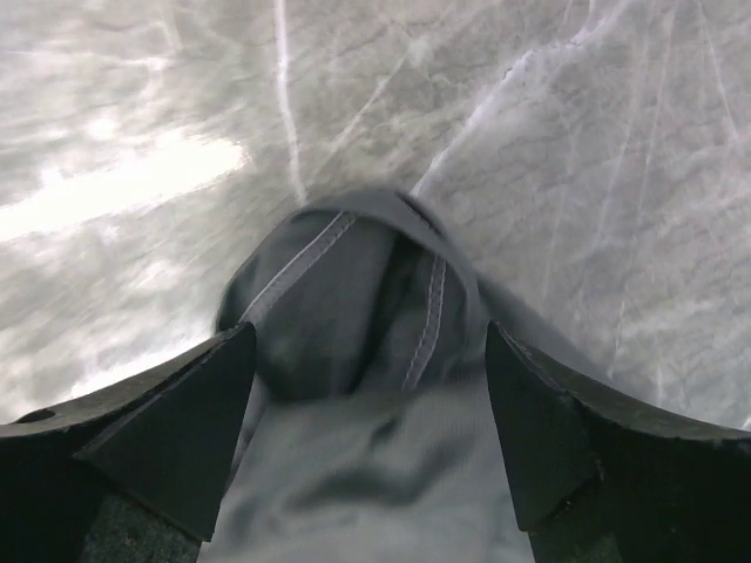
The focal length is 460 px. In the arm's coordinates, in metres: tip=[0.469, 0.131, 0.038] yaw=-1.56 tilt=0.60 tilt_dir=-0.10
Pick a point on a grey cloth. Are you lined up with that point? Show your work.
Grey cloth: at (371, 458)
Going straight down, the gripper lands at: (367, 319)
Error right in the picture ≈ 0.000 m
Error up in the picture ≈ -0.054 m
Picture right, in the arm's axes = (cos(yaw), sin(yaw)) = (cos(-1.56), sin(-1.56)) = (0.011, -1.000)
Picture up, in the arm's axes = (-sin(yaw), cos(yaw)) = (1.000, 0.011)
Move = error right * picture right + error up * picture up = 0.000 * (0.011, -1.000) + (-0.054) * (1.000, 0.011) = (-0.054, -0.001) m
Goal = tip + move = (0.469, 0.131) + (-0.054, -0.001) = (0.415, 0.130) m
Distance to move = sqrt((-0.054)^2 + (-0.001)^2) = 0.054 m
Lined up (within 0.02 m)? 0.054 >= 0.02, so no
